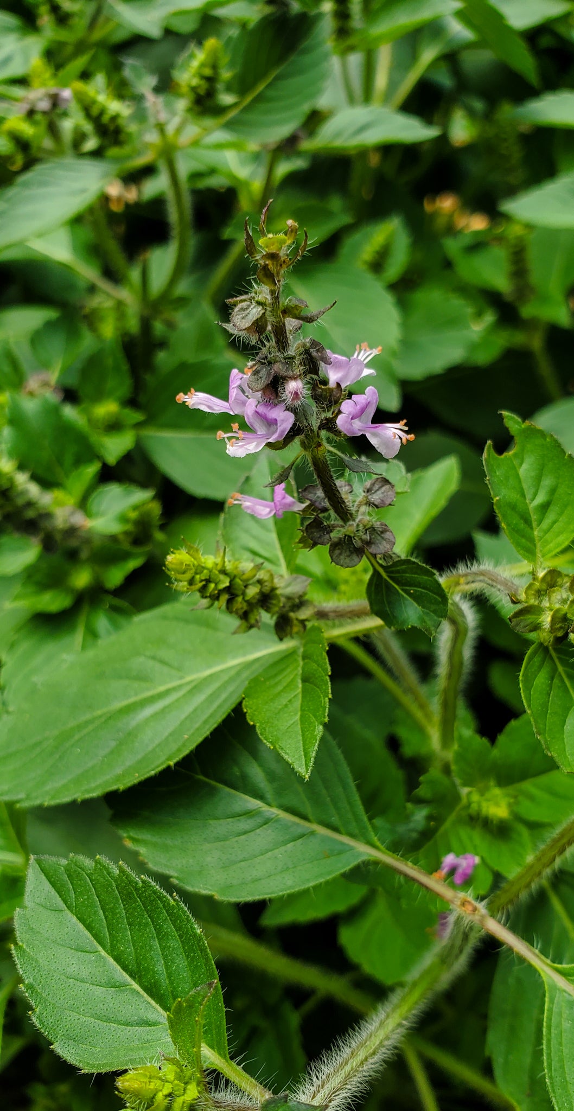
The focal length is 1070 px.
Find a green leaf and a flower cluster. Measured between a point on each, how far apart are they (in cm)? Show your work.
Green leaf: at (248, 820), depth ≈ 14.5 cm
Flower cluster: at (302, 408), depth ≈ 11.4 cm
Offset in the image plane ≈ 5.2 cm
Depth offset = 14.5 − 11.4 = 3.1 cm
Straight-line distance = √(offset in the image plane² + depth offset²) = √(5.2² + 3.1²) = 6.1 cm
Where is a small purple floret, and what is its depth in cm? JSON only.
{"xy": [267, 505], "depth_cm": 13.4}
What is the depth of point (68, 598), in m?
0.18
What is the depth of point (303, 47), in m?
0.20
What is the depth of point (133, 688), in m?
0.15
